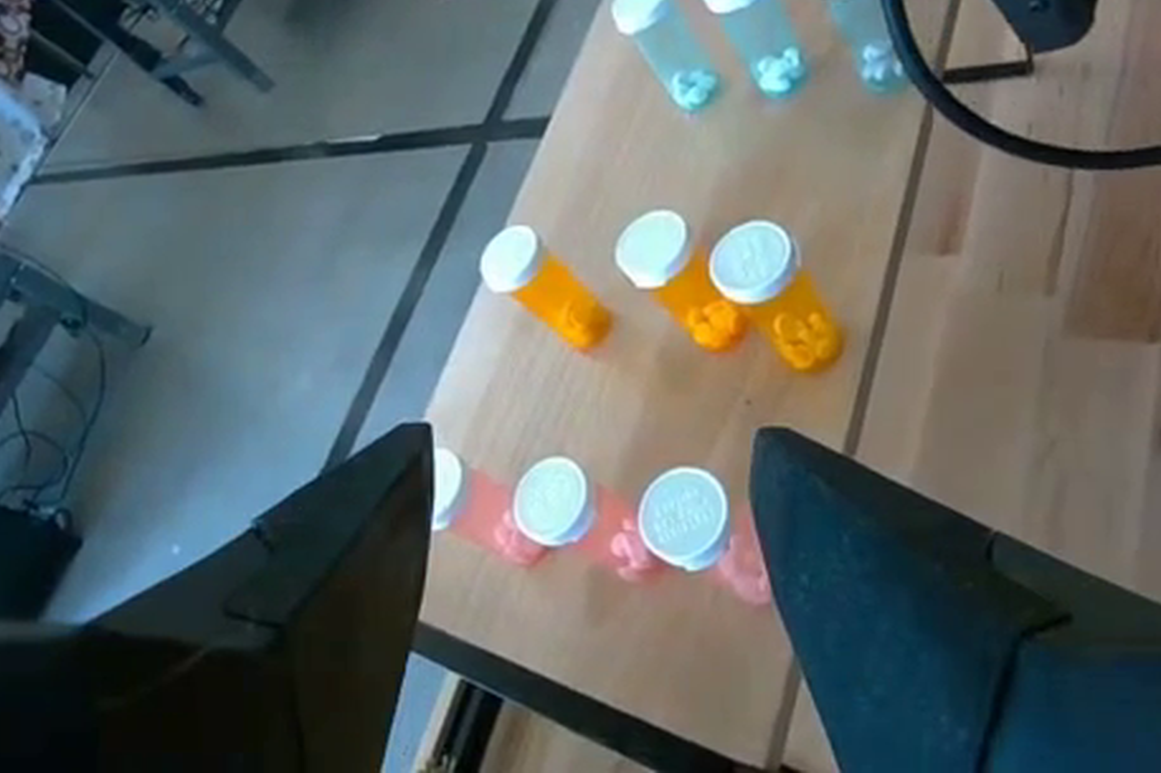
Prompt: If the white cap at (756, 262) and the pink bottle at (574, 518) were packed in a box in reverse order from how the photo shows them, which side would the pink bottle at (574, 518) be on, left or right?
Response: Right

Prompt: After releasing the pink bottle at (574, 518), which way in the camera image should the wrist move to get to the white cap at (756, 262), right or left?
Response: Right

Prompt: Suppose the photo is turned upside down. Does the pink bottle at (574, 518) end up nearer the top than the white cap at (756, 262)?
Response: Yes

